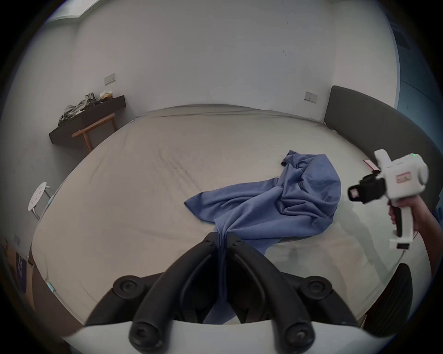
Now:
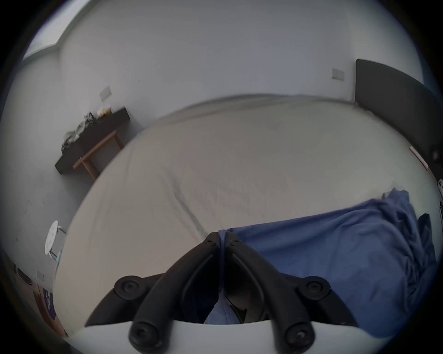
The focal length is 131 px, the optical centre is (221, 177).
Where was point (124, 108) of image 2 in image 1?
[123, 96]
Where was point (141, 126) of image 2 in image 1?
[134, 115]
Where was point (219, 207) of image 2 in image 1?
[181, 161]
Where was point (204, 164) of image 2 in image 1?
[179, 143]
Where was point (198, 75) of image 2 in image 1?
[190, 82]
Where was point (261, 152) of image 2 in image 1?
[214, 141]
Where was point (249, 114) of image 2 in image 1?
[219, 119]
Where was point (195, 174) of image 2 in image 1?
[172, 147]
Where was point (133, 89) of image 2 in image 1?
[134, 81]
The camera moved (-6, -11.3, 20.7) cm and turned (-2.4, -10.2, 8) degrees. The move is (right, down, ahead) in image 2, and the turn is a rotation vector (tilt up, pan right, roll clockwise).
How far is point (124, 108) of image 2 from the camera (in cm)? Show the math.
In image 1: (123, 96)
Lens distortion: too large to triangulate
Depth by eye ≈ 90.4 cm
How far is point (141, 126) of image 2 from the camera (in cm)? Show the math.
In image 1: (134, 115)
Lens distortion: too large to triangulate
Depth by eye ≈ 107.2 cm
